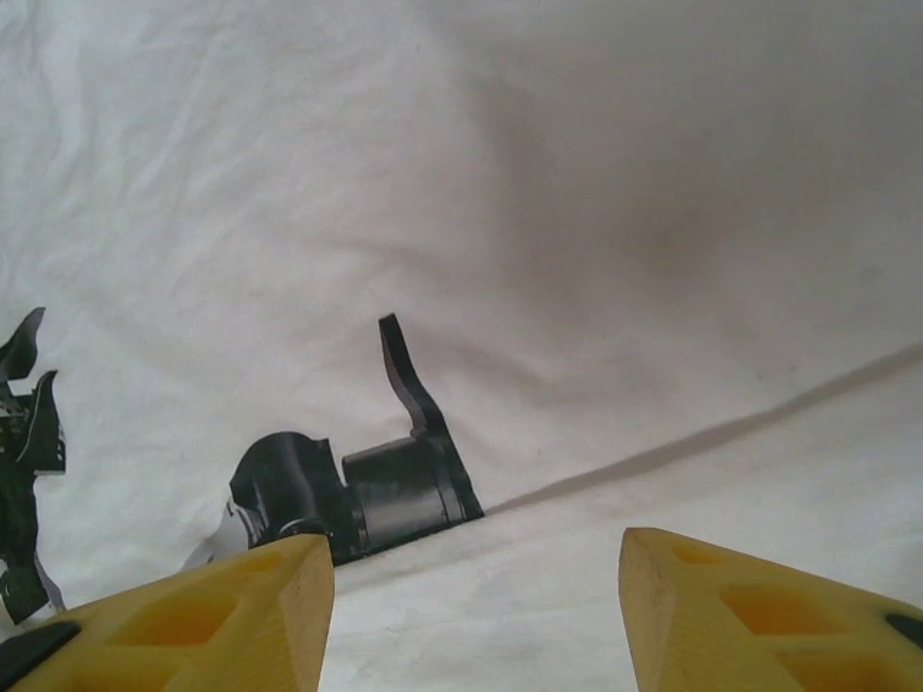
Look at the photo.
[request] Would the tool's pointing direction hit within 2.4 centimeters of the white cloth located at column 632, row 216? Yes or no?
[reply] No.
[request] How much reach is still needed along the approach axis to get level with the white cloth located at column 632, row 216? I need it in centimeters.
[reply] 8.4 centimeters.
